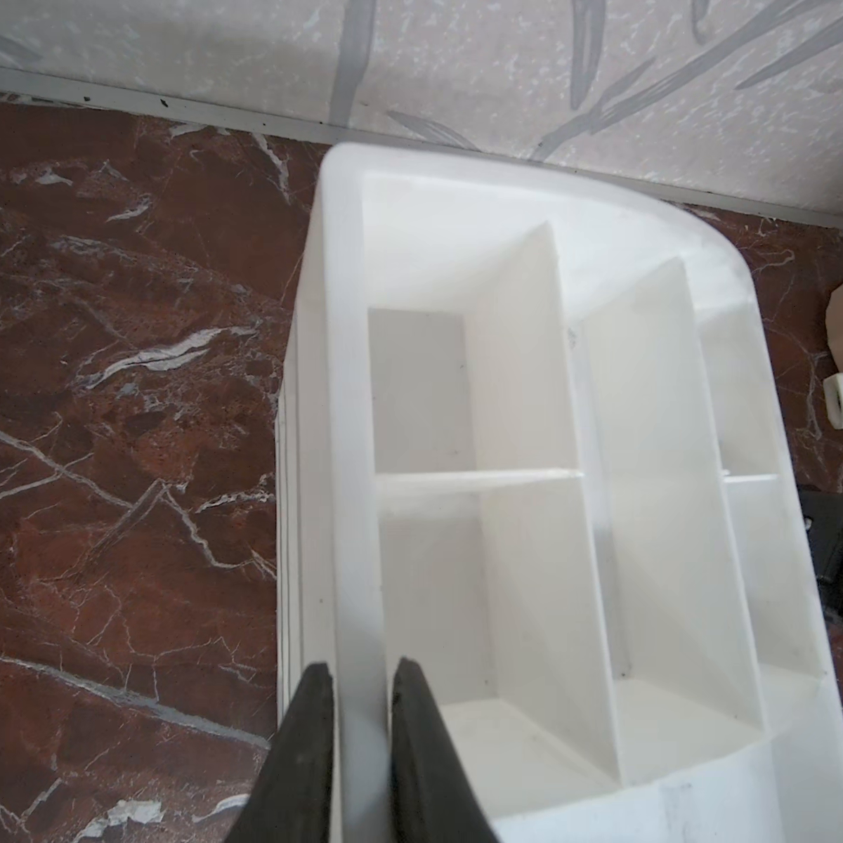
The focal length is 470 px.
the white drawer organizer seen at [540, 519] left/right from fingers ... Right by 47 millimetres.
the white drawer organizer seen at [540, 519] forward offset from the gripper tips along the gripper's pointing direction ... 38 millimetres.
